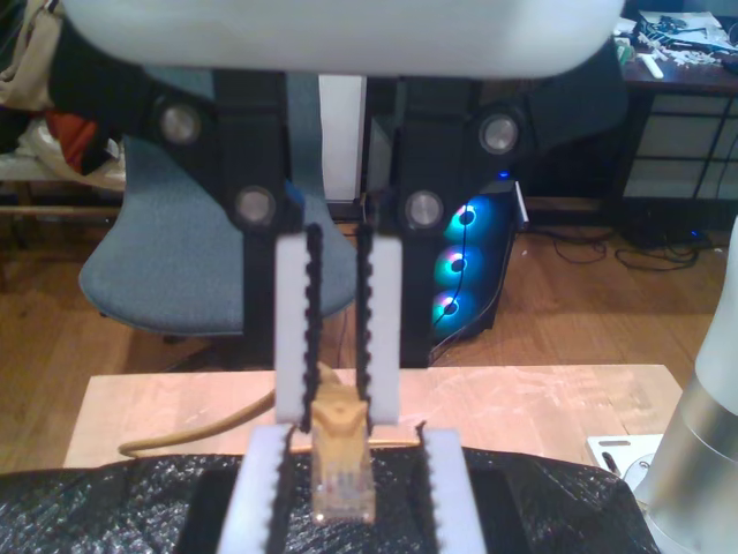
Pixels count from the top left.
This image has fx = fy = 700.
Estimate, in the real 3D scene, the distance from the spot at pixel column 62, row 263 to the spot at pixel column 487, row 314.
1.3 m
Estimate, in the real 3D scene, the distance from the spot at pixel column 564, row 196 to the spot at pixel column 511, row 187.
1.0 m
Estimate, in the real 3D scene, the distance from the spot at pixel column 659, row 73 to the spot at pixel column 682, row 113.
0.6 m
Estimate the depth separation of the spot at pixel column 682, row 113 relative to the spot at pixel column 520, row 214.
0.7 m
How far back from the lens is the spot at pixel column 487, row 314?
2.0 m
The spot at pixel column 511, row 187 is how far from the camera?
1.7 m
